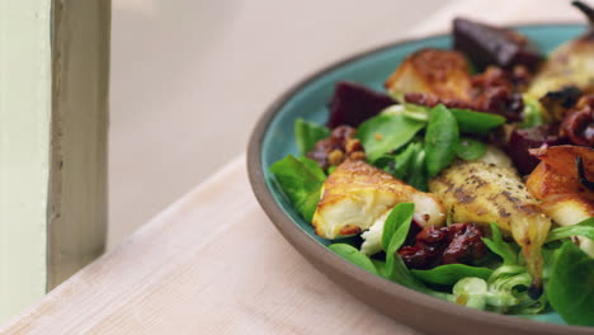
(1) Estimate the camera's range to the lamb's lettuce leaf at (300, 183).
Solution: 409 millimetres
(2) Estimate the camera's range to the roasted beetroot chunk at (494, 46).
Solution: 492 millimetres
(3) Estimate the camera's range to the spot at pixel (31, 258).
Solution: 416 millimetres
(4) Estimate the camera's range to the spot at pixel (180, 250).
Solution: 412 millimetres
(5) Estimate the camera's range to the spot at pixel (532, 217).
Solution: 359 millimetres
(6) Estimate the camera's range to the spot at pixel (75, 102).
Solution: 393 millimetres
